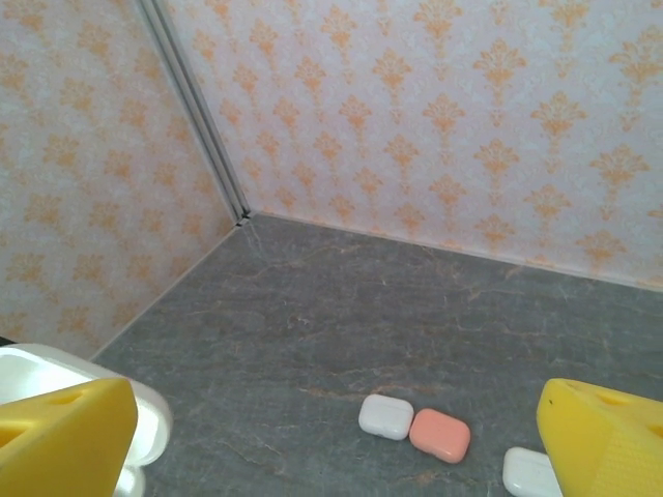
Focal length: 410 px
[INFO] the grey table at 341,311 or the salmon case at 439,435 in front: the salmon case
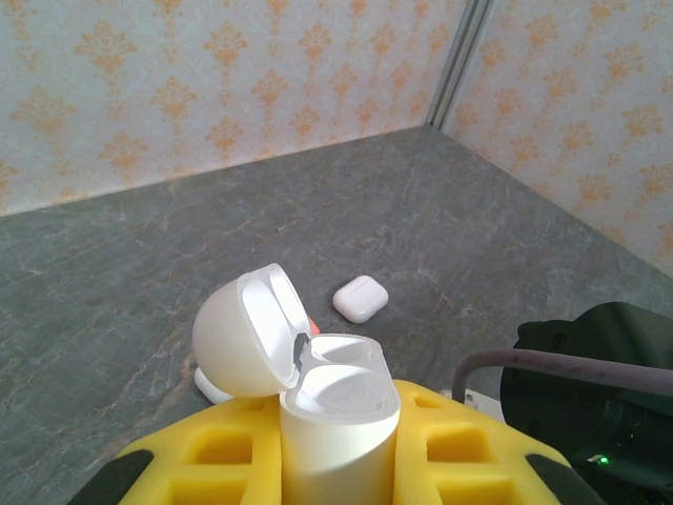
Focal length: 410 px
[INFO] the point at 257,293 or the point at 557,38 in front: the point at 257,293
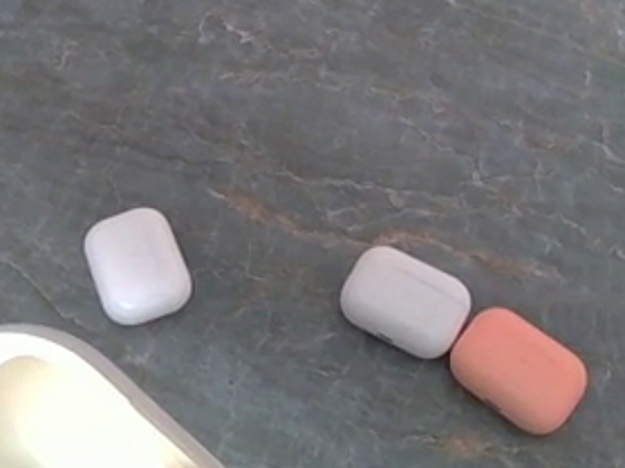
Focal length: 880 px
[INFO] the point at 565,384 or the point at 191,137 in front: the point at 565,384
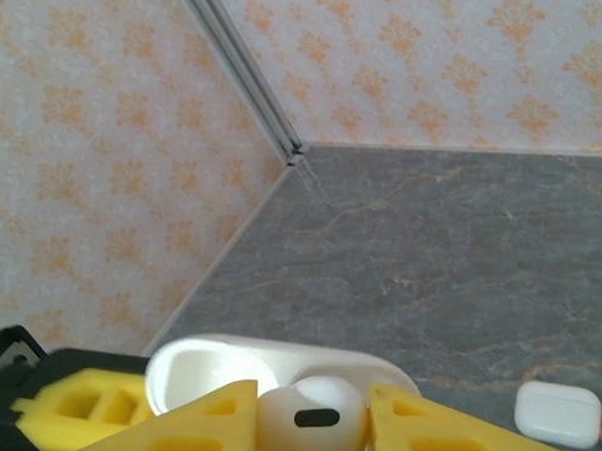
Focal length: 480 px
[INFO] the walls at 41,119 or the held earbud at 307,408 in front: the held earbud
